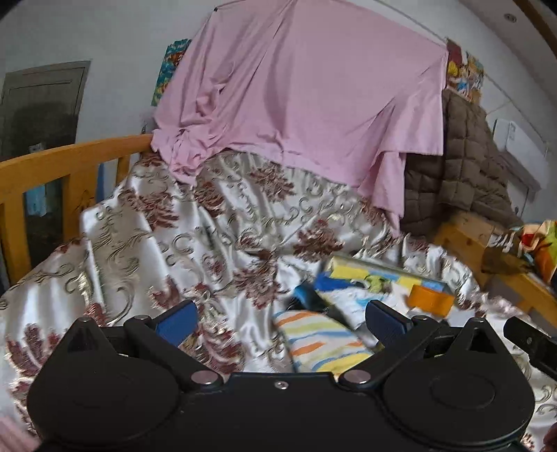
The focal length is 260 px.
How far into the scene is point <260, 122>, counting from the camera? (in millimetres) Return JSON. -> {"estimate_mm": 1057}
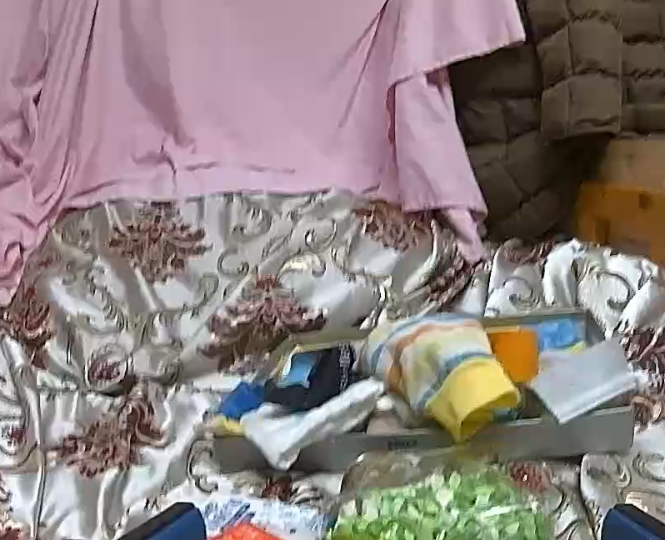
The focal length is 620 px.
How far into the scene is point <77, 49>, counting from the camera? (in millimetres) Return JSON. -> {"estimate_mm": 1167}
